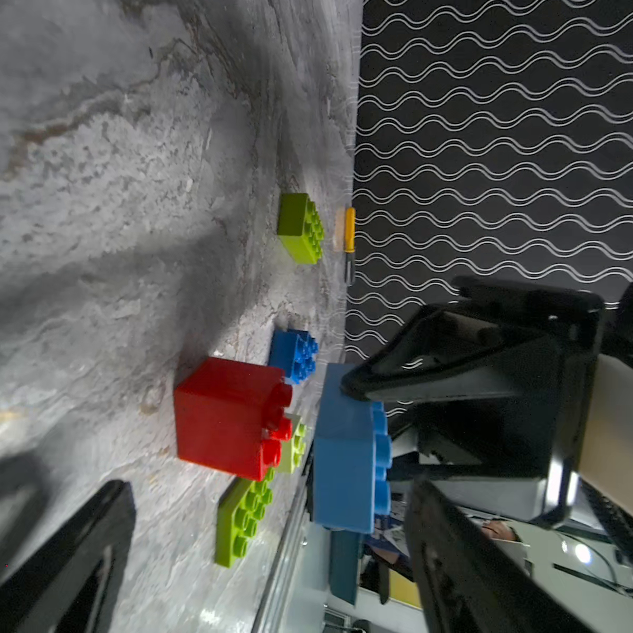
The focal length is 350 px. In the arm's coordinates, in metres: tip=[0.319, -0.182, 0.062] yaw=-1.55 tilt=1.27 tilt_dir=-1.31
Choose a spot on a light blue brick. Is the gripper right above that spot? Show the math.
Light blue brick: at (344, 456)
Where the gripper would land: (108, 459)
Offset right in the image ≈ 0.038 m
Offset up in the image ≈ -0.011 m
Image right, in the arm's axes = (cos(yaw), sin(yaw)) = (cos(-1.55), sin(-1.55)) = (0.021, -1.000)
Image up, in the arm's axes = (-sin(yaw), cos(yaw)) = (1.000, 0.021)
Move = offset right × image right + offset up × image up = 0.038 × (0.021, -1.000) + (-0.011) × (1.000, 0.021) = (-0.010, -0.038) m
Goal = tip + move = (0.319, -0.182) + (-0.010, -0.038) = (0.309, -0.220) m
Length of the move = √((-0.010)² + (-0.038)²) = 0.039 m
Lined up (within 0.02 m)? 0.039 ≥ 0.02, so no
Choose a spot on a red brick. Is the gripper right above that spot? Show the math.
Red brick: at (225, 416)
Where the gripper would land: (108, 459)
Offset right in the image ≈ 0.038 m
Offset up in the image ≈ -0.004 m
Image right, in the arm's axes = (cos(yaw), sin(yaw)) = (cos(-1.55), sin(-1.55)) = (0.021, -1.000)
Image up, in the arm's axes = (-sin(yaw), cos(yaw)) = (1.000, 0.021)
Move = offset right × image right + offset up × image up = 0.038 × (0.021, -1.000) + (-0.004) × (1.000, 0.021) = (-0.003, -0.038) m
Goal = tip + move = (0.319, -0.182) + (-0.003, -0.038) = (0.316, -0.220) m
Length of the move = √((-0.003)² + (-0.038)²) = 0.038 m
Lined up (within 0.02 m)? 0.038 ≥ 0.02, so no
